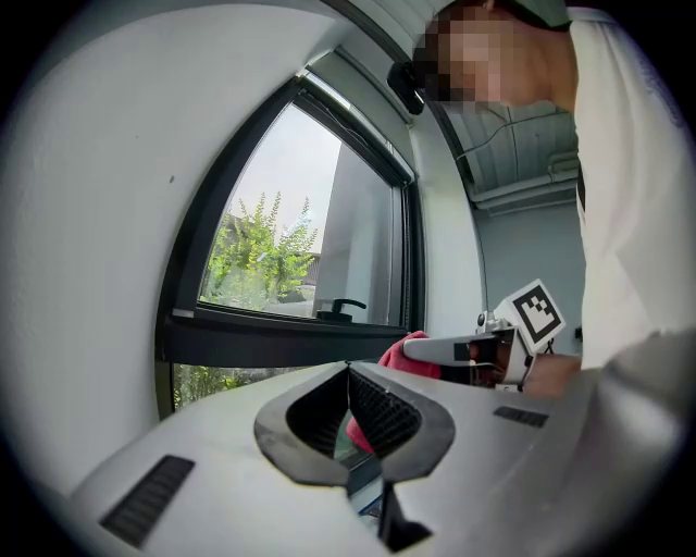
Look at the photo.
### depth from camera for the cloth at (400,354)
0.186 metres

### What is the depth value of the point at (386,229)?
0.802 metres

### For this photo, is the point at (234,155) or the point at (373,357) closer to the camera?
the point at (234,155)

### The point at (266,212) to the cloth at (400,354), how far?
0.431 metres

